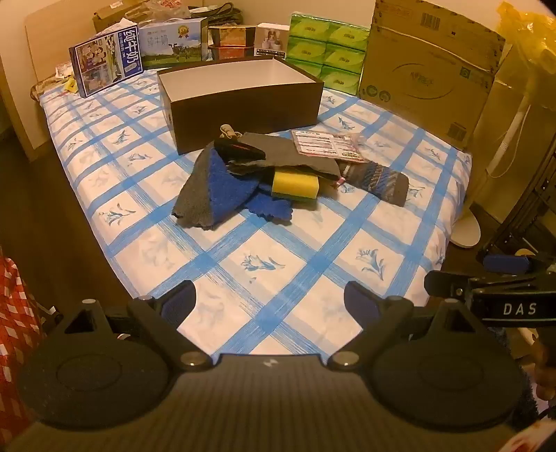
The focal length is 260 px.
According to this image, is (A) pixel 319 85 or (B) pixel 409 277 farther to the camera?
(A) pixel 319 85

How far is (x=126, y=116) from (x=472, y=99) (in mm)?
966

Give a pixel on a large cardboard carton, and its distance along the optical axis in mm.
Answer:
[431, 69], 535 mm

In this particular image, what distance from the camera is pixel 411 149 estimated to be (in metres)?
0.578

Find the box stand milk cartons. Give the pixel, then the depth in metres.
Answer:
[107, 64], 0.707 metres

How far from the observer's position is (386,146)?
1.875 ft

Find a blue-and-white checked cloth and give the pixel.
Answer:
(278,264)

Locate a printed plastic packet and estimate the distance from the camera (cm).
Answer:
(326, 144), 49.1 cm

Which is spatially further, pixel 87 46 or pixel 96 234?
pixel 87 46

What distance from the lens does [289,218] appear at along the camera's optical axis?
0.398 metres

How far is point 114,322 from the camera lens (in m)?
0.079

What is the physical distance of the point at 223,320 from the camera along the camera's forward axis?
29.4 cm

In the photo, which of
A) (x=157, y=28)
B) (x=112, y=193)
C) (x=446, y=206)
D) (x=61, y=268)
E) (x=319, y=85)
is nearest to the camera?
(x=112, y=193)

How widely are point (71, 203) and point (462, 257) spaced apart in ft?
6.681

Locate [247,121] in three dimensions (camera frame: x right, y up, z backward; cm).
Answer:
(-4.7, 20.4, -50.8)

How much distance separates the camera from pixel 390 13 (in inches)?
19.77

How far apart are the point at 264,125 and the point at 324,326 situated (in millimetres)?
419

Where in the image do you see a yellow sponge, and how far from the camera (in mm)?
(295, 184), 391 mm

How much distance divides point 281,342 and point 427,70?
2.500 feet

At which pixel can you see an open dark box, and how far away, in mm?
[243,104], 472 mm

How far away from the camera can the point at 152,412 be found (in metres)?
0.039

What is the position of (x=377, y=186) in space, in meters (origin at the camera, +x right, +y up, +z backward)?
(0.196, 0.063, -0.443)

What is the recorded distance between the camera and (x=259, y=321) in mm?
297
